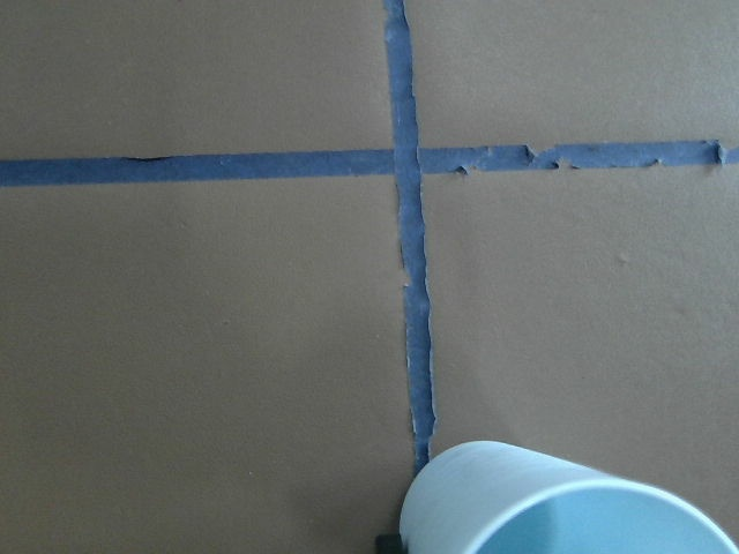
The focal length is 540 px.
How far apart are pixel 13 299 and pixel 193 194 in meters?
0.072

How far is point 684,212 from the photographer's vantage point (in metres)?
0.208

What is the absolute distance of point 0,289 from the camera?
18.8cm

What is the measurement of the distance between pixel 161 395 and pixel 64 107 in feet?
0.367

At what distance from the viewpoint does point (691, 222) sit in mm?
208

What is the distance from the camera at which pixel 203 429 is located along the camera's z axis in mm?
187

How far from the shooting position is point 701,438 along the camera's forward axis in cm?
19.8

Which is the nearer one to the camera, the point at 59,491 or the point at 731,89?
the point at 59,491

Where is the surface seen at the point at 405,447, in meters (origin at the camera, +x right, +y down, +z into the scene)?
(0.013, 0.059, 0.191)

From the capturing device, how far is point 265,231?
0.197m

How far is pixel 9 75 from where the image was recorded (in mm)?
198

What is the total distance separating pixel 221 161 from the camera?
0.653 ft

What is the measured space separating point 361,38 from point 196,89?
0.217ft

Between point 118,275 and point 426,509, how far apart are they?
0.433 feet

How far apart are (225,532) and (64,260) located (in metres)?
0.111

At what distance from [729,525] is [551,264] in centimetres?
11.4

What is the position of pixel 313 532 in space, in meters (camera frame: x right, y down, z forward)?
(-0.019, 0.087, 0.185)

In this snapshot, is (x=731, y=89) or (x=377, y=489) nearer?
(x=377, y=489)

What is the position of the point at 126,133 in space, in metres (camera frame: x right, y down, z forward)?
(-0.090, -0.054, 0.198)

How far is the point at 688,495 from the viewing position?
0.195 metres
